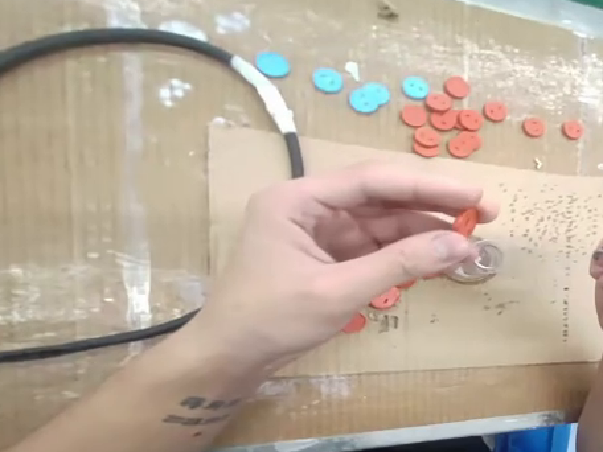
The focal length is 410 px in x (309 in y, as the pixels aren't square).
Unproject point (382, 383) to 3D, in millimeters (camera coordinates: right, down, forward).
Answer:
(47, 135, 254)

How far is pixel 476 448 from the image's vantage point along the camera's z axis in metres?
0.35

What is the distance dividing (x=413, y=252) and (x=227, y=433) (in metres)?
0.21

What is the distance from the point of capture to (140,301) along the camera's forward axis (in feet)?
0.89

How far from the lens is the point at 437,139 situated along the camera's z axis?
289 mm

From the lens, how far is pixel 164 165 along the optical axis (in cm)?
28.6

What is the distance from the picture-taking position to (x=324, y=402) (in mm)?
252

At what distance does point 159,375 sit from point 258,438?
0.13 m

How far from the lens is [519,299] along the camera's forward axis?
0.26m

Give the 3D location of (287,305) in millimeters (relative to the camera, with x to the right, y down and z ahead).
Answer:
(-6, 35, 146)

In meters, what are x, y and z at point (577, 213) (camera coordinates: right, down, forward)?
(0.202, -0.021, 0.282)

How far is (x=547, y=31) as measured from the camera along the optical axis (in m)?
0.32

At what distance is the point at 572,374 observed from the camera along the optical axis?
0.25m

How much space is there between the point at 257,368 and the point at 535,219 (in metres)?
0.23

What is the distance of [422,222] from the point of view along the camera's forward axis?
18.3cm
